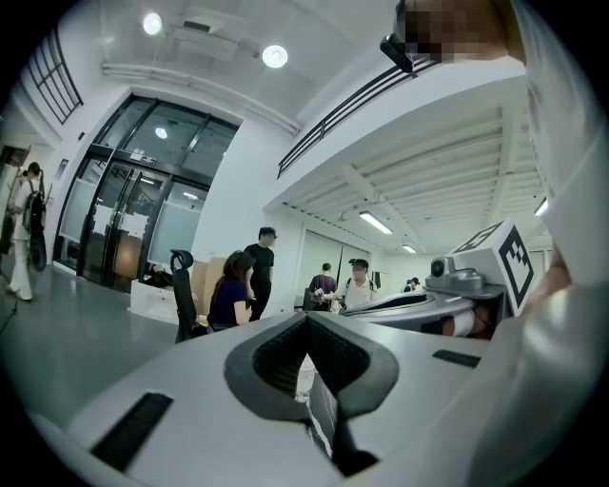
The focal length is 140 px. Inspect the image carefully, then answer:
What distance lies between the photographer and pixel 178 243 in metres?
2.428

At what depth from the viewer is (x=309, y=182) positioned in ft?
6.540

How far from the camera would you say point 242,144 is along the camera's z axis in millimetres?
2938

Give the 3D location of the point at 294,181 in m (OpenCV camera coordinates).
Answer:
(-0.145, -0.911, 2.044)

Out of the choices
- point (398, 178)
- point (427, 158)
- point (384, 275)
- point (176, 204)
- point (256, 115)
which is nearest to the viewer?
point (427, 158)

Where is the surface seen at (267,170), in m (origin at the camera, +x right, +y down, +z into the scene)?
(-0.903, -1.780, 3.301)

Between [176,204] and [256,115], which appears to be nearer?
[176,204]

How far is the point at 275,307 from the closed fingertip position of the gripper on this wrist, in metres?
3.538

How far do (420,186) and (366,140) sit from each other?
1.427 m

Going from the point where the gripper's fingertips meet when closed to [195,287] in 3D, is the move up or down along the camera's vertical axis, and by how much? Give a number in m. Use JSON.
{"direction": "down", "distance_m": 0.809}

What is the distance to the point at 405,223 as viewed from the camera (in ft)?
10.019

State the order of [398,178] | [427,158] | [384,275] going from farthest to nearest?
1. [384,275]
2. [398,178]
3. [427,158]

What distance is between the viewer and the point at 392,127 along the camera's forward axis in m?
0.924

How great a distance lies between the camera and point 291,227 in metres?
3.624

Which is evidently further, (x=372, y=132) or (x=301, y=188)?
(x=301, y=188)

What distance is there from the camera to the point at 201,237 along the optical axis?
2445 millimetres

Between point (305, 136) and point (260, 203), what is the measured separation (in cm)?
175.3

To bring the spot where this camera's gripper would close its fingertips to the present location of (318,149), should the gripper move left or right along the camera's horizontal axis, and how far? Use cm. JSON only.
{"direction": "right", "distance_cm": 17.7}

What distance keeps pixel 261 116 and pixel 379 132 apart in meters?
3.615

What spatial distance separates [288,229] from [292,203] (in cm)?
66.9

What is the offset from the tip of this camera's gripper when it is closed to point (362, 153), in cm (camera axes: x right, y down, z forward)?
(60.6, -99.5, 121.4)

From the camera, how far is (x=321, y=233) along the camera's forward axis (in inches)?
164.46

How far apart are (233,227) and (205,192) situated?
3.762 ft

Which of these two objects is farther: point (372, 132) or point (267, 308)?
point (267, 308)

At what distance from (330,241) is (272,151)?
3148 mm

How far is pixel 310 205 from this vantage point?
3342 mm

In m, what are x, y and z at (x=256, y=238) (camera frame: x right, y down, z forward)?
(-1.061, -0.085, 3.097)
